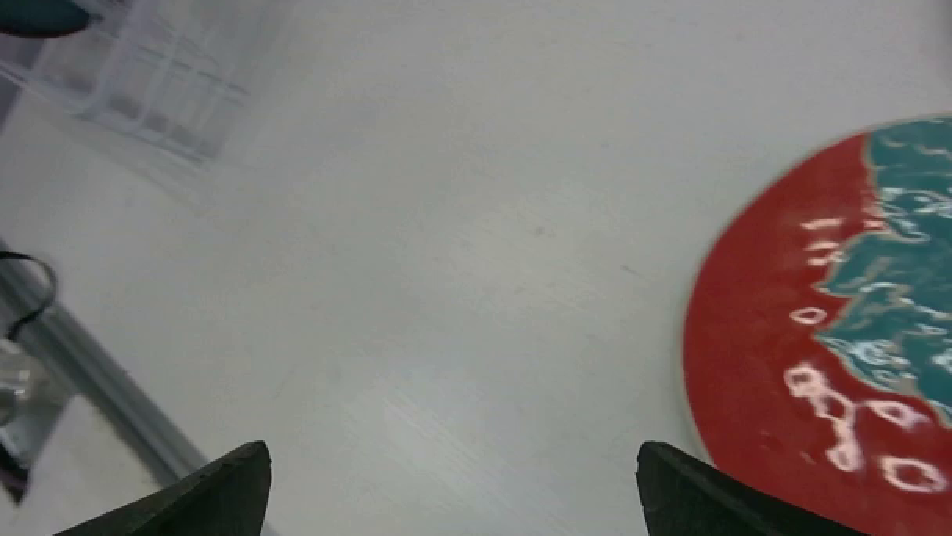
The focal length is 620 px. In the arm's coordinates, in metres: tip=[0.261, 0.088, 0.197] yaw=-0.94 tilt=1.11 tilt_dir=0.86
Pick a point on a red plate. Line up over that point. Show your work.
Red plate: pixel (818, 329)
Where the gripper would land: (617, 479)
Gap right in the picture: about 0.102 m
Gap up in the picture: about 0.064 m
Picture right, in the arm's axes = (cos(yaw), sin(yaw)) = (cos(-0.94), sin(-0.94)) = (0.590, -0.808)
Picture up, in the arm's axes = (-sin(yaw), cos(yaw)) = (0.808, 0.590)
Move = gap right * picture right + gap up * picture up = 0.102 * (0.590, -0.808) + 0.064 * (0.808, 0.590) = (0.112, -0.045) m
New position = tip + move = (0.261, 0.088) + (0.112, -0.045) = (0.373, 0.043) m
Length of the move = sqrt(0.112^2 + (-0.045)^2) = 0.121 m
Already lined up (within 0.02 m)? 0.121 >= 0.02, so no
